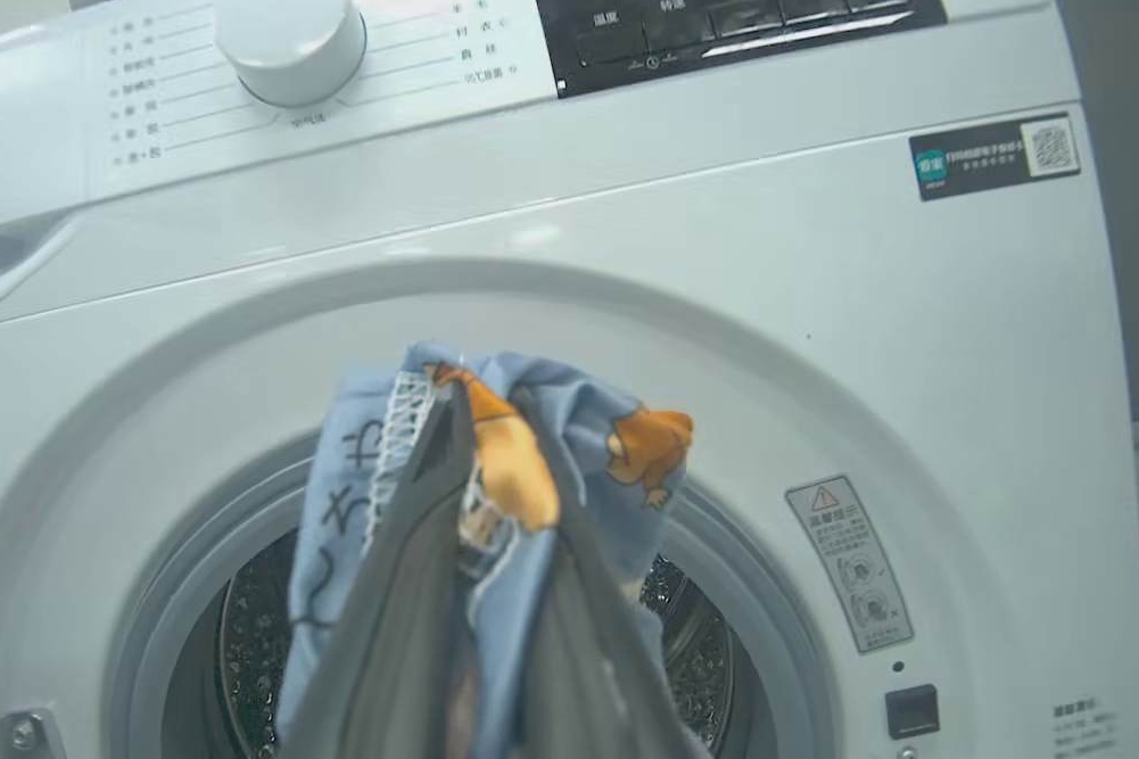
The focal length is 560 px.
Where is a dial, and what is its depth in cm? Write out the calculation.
Pixel: (289, 21)
Opposite edges: (216, 33), (365, 33)
Size in the image = 365 - 216 = 149 px
True size ≈ 5.7 cm
Distance from the camera = focal length * true size / size in the image = 560 * 5.7 / 149 = 21.4 cm
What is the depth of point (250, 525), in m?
0.26
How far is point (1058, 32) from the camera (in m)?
0.20
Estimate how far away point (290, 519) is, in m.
0.26
